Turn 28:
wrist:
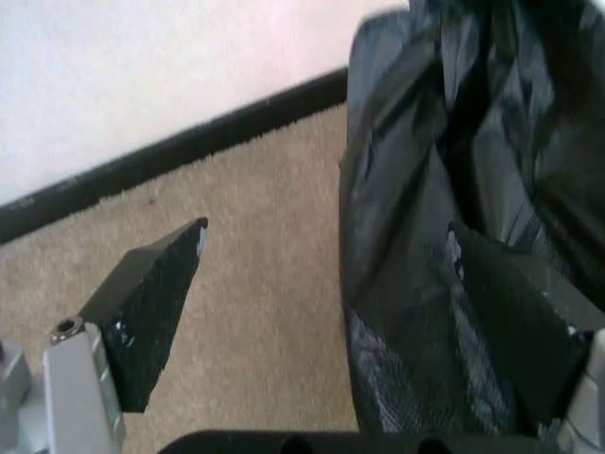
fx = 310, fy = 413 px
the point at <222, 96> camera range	43.7 cm
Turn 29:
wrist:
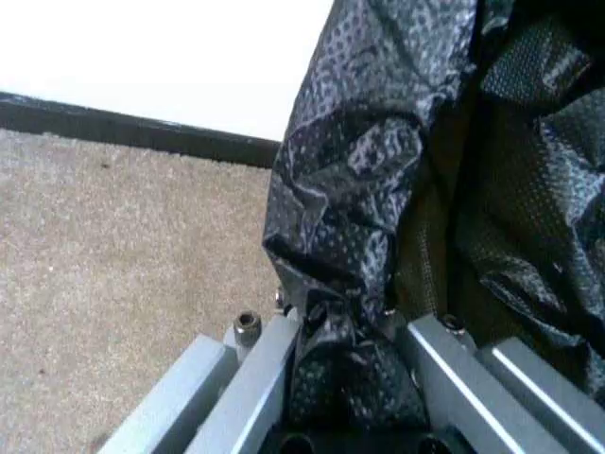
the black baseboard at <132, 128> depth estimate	44.9 cm
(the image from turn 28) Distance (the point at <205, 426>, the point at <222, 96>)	32.9 cm
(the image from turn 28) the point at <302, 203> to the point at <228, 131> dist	14.5 cm
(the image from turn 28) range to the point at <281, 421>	36.1 cm
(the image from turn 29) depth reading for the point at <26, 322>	36.0 cm
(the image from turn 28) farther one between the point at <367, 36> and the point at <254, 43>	The point at <254, 43>
